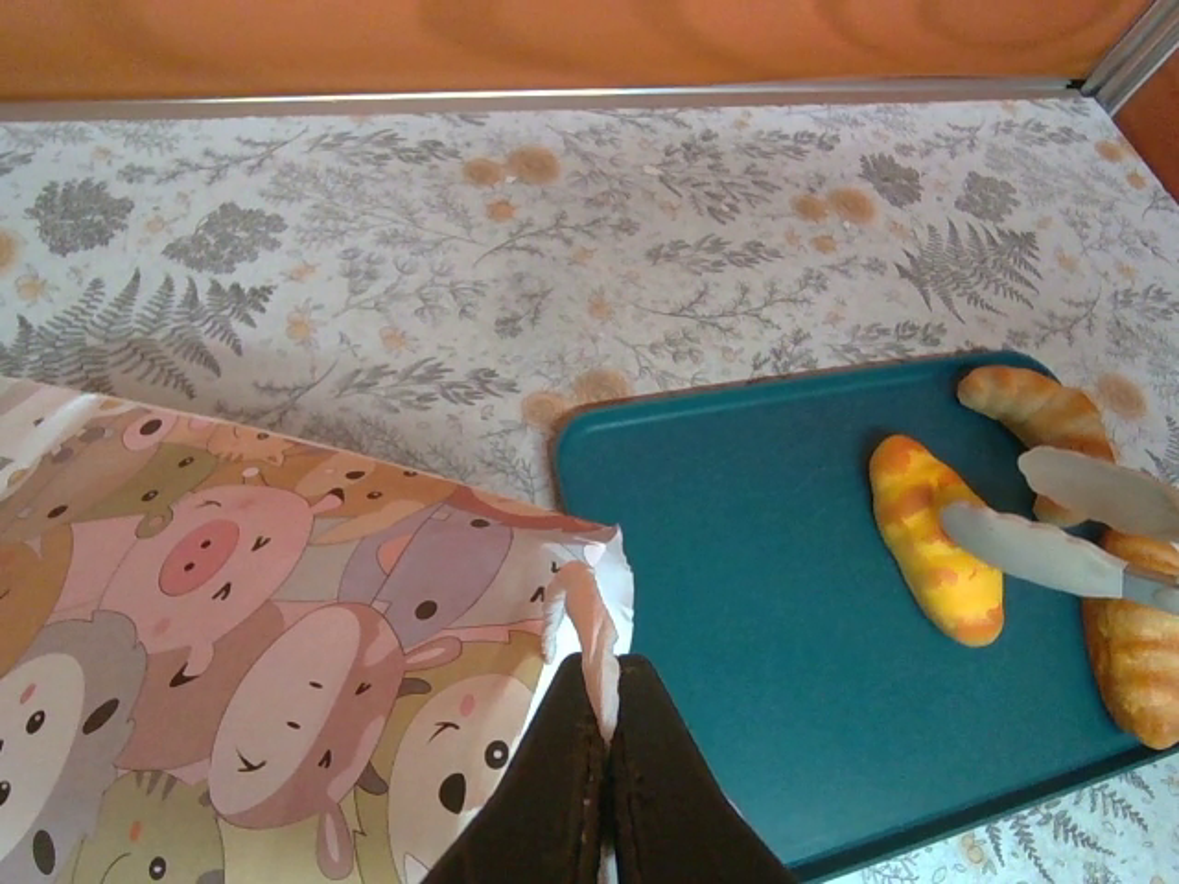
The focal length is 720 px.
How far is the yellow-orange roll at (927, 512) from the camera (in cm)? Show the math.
Real size ≈ 13.0 cm
Opposite edges: (887, 437), (995, 640)
Size in pixels = √((995 − 887)² + (640 − 437)²) = 230 px
Distance from the camera = focal length × real size ÷ size in pixels = 720 × 13.0 ÷ 230 = 40.7 cm
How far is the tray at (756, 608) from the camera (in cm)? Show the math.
Real size ≈ 27.4 cm
Opposite edges: (788, 380), (918, 847)
Size in pixels = √((918 − 788)² + (847 − 380)²) = 485 px
Distance from the camera = focal length × real size ÷ size in pixels = 720 × 27.4 ÷ 485 = 40.7 cm
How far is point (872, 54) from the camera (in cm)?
66.8
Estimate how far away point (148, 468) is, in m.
0.304
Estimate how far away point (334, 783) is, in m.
0.193
